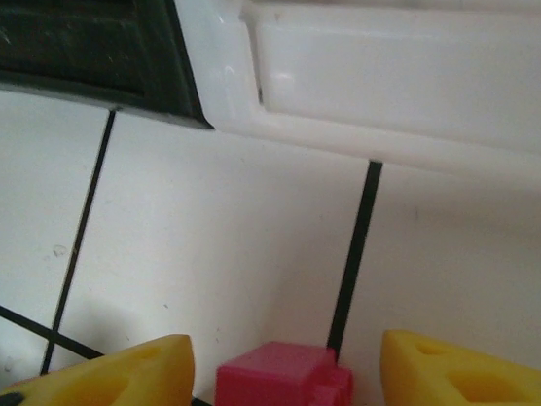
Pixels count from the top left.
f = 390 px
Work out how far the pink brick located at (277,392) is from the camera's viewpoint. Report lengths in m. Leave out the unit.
0.074

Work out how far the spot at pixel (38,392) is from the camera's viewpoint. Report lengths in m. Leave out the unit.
0.064

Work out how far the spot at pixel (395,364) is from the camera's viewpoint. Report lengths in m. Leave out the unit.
0.080

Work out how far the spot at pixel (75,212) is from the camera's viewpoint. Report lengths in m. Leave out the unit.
0.145

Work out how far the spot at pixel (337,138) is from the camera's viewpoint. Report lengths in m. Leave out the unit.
0.081

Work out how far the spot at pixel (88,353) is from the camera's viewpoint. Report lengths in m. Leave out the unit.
0.133

